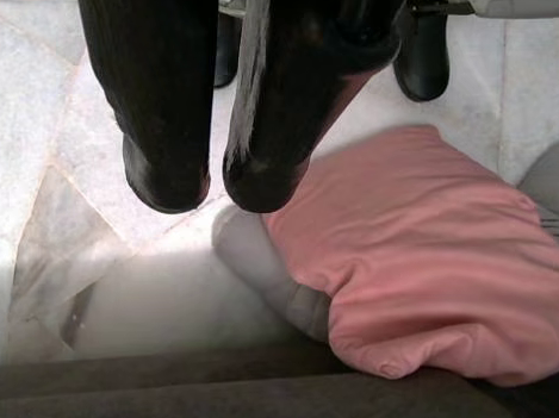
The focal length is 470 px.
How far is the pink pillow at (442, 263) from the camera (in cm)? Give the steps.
Physical size ≈ 23.0 cm
Opposite edges: (329, 326), (535, 213)
Apparent size = √((535 − 329)² + (326 − 213)²) = 235 px
Depth = focal length × physical size ÷ apparent size = 470 × 23.0 ÷ 235 = 46.0 cm
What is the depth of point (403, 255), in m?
0.45
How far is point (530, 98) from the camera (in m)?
0.65
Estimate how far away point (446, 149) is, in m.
0.54
